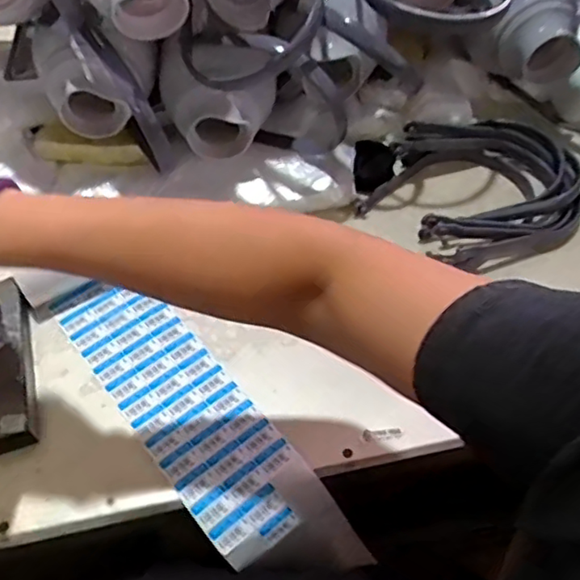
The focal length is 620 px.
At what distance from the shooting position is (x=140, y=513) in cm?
55.9

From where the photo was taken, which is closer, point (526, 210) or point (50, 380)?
point (50, 380)

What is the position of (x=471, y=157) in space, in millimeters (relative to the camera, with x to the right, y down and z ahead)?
(233, -169, 803)

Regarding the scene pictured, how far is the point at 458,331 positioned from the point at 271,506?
330 millimetres

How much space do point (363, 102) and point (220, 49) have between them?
0.240 m

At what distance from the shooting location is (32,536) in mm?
549

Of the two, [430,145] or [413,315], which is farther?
[430,145]

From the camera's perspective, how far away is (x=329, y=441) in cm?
59.6

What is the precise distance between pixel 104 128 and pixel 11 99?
0.427 ft

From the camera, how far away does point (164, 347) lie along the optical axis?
661 mm

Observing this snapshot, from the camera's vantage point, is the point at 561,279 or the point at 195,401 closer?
the point at 195,401

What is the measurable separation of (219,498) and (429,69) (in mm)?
639

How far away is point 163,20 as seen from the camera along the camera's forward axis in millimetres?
600

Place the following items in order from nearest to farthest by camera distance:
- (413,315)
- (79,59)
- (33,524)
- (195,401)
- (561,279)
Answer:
(413,315), (33,524), (195,401), (79,59), (561,279)

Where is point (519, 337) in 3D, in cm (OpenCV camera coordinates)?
(10.4, 2.1, 28.3)

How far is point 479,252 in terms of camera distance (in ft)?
2.284

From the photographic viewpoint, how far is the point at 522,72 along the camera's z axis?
0.801m

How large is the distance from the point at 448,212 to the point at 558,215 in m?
0.129

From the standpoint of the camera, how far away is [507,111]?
893 millimetres

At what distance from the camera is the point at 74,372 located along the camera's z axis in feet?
2.131

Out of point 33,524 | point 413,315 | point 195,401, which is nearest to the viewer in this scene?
point 413,315

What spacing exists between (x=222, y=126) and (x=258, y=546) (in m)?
0.454

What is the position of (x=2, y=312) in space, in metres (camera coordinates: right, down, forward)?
(-0.307, 0.024, 0.661)
